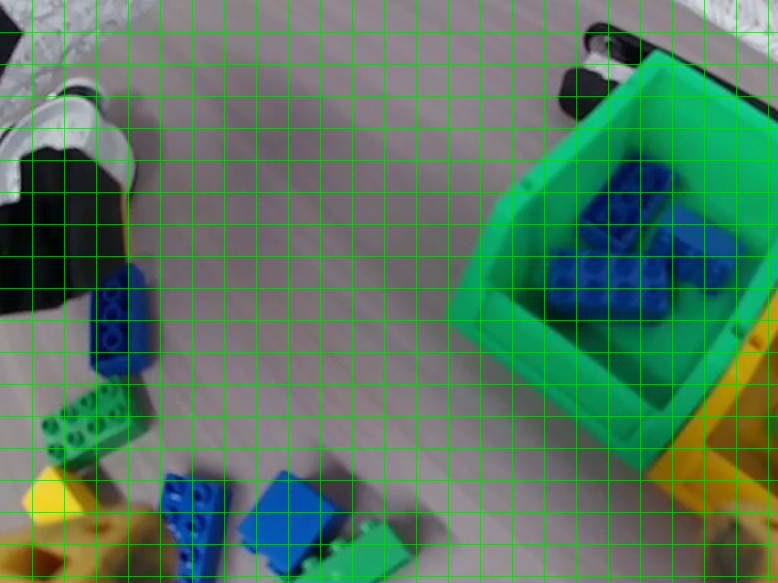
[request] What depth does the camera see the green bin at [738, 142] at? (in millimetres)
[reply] 295 mm
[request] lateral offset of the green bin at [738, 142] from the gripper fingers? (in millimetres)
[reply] right: 159 mm
